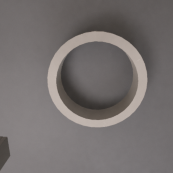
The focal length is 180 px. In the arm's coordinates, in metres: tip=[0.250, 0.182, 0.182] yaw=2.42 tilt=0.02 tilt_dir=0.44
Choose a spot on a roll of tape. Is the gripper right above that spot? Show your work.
Roll of tape: at (102, 114)
Spot straight below the gripper: (95, 86)
Offset right in the picture ≈ 0.008 m
Offset up in the picture ≈ -0.027 m
Picture right, in the arm's axes = (cos(yaw), sin(yaw)) = (cos(2.42), sin(2.42)) = (-0.751, 0.661)
Picture up, in the arm's axes = (-sin(yaw), cos(yaw)) = (-0.661, -0.751)
Move = offset right * picture right + offset up * picture up = 0.008 * (-0.751, 0.661) + (-0.027) * (-0.661, -0.751) = (0.012, 0.026) m
Target = tip + move = (0.250, 0.182) + (0.012, 0.026) = (0.262, 0.208) m
Length of the move = sqrt(0.012^2 + 0.026^2) = 0.029 m
Lined up (within 0.02 m)? 0.029 >= 0.02, so no
